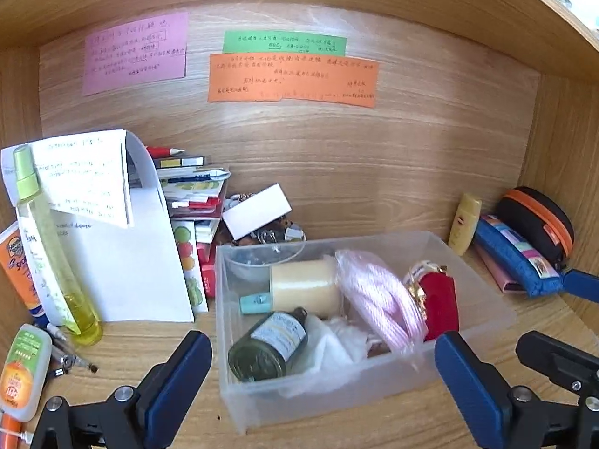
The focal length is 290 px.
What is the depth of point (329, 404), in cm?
20.5
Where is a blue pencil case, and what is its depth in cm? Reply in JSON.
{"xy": [503, 244], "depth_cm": 37.0}
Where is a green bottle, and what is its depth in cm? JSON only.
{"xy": [265, 353], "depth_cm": 16.6}
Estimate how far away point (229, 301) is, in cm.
28.3
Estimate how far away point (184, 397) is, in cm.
7.9
